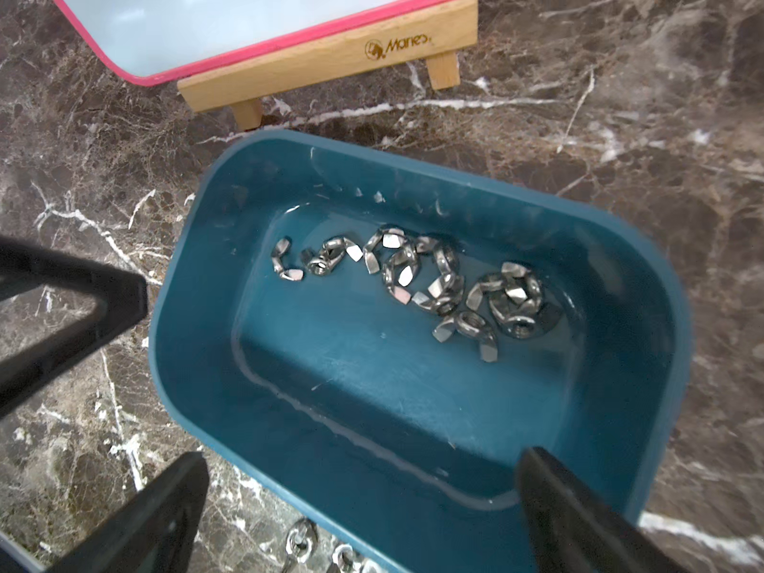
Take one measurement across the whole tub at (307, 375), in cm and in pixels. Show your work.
True size: about 24.5 cm
Opposite edges: (158, 297), (667, 436)
Size in pixels = sqrt((667 - 158)^2 + (436 - 297)^2) = 528 px
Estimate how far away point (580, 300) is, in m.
0.18
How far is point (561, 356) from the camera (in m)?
0.18
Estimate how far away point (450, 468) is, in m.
0.19
